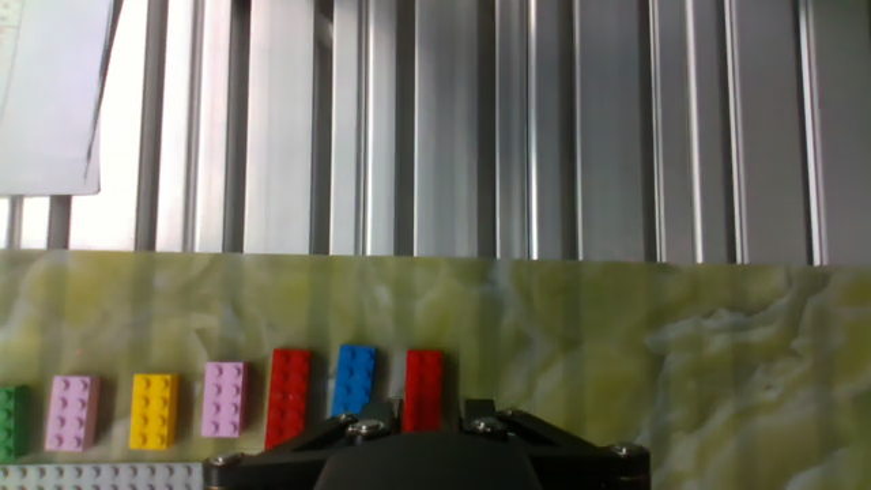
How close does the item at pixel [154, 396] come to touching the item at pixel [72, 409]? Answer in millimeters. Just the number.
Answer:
17
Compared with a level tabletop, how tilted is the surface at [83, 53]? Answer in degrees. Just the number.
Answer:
1
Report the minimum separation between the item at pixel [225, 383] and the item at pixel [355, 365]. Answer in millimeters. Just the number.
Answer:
38
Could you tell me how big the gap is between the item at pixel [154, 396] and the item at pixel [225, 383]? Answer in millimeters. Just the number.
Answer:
12
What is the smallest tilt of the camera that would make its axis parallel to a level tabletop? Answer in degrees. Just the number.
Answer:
83
